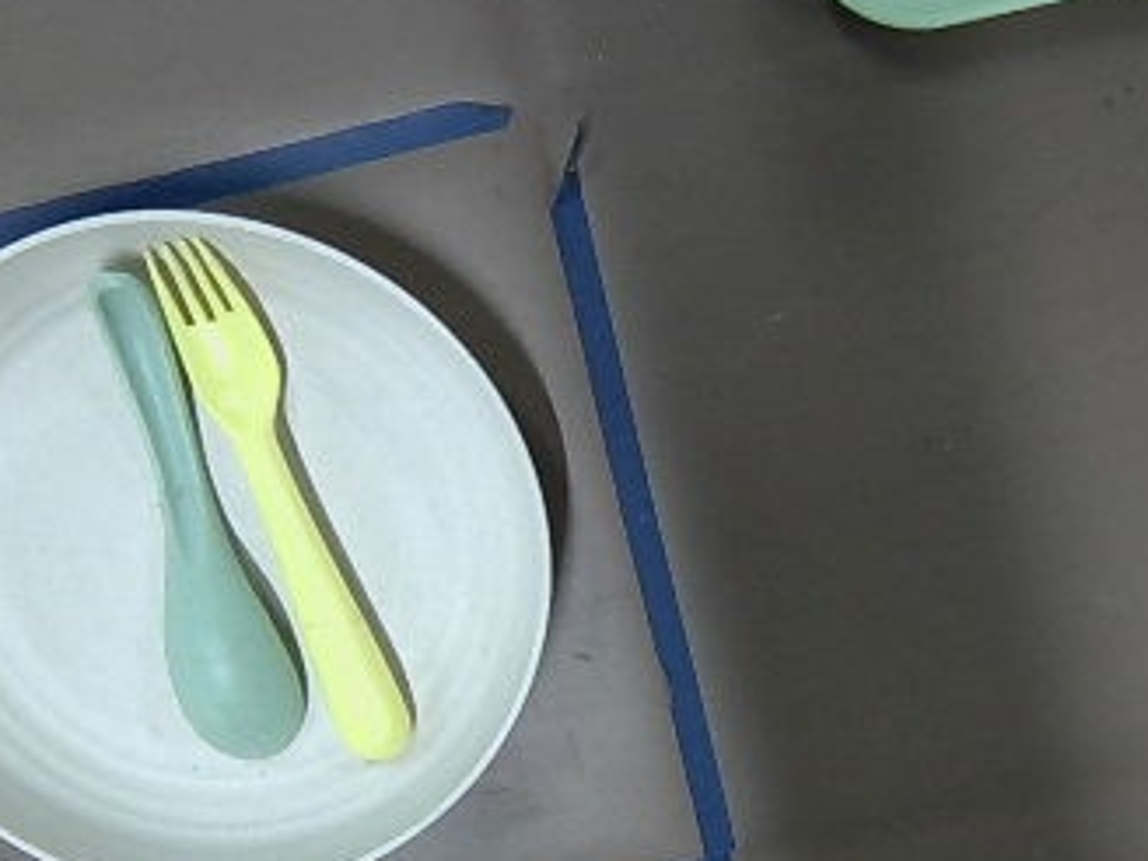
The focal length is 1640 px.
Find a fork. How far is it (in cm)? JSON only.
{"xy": [225, 348], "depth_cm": 46.5}
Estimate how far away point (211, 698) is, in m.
0.491
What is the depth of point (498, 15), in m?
0.456
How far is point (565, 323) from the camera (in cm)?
47.9
